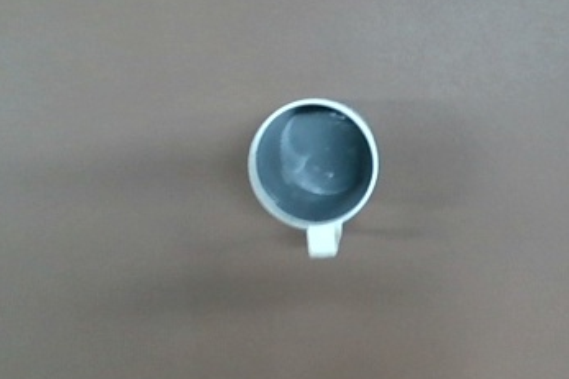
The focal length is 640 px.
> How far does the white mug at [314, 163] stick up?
Its top is 7.3 centimeters up.
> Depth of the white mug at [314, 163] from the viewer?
I'd say 49.6 centimeters.
